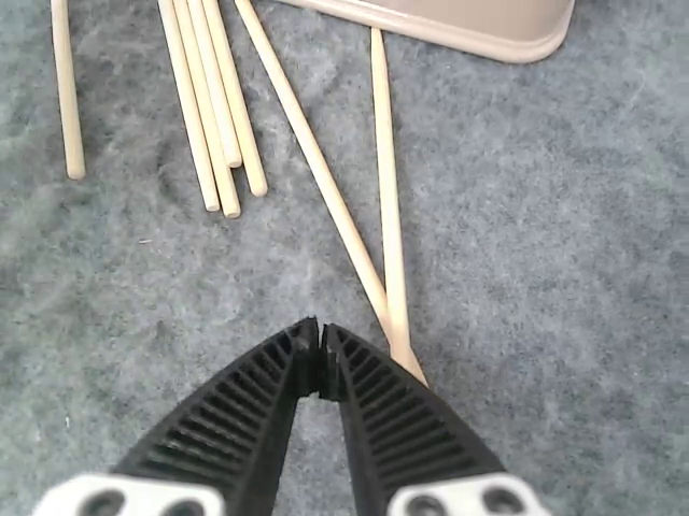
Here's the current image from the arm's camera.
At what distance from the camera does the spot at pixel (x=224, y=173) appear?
about 16.6 centimeters
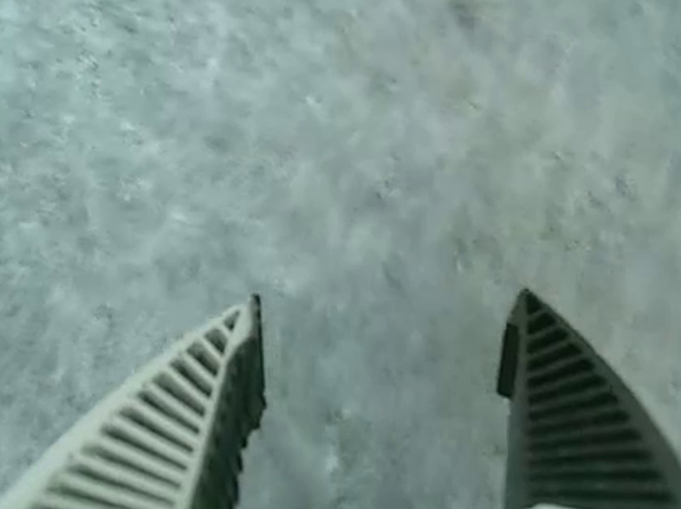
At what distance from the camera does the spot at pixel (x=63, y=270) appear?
about 14.6 centimeters
